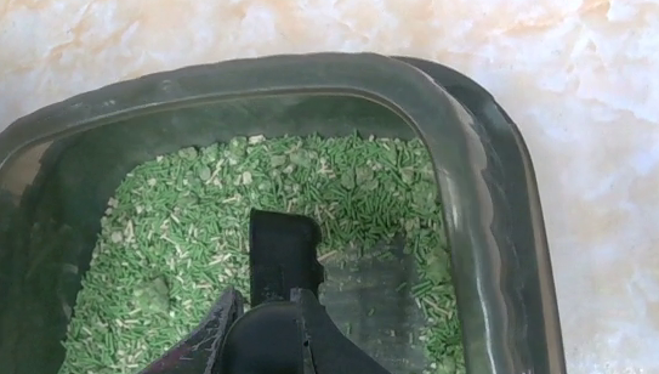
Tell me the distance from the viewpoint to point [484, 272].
163 millimeters.
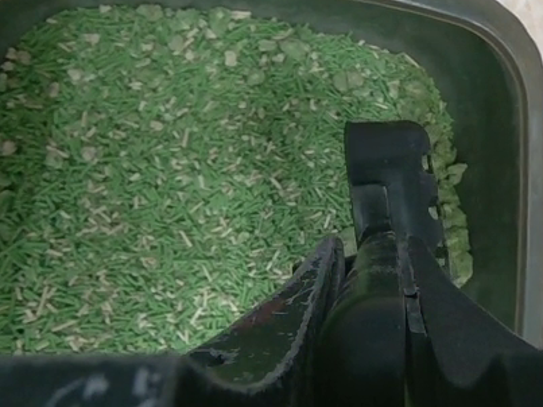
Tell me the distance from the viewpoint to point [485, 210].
279 millimeters.
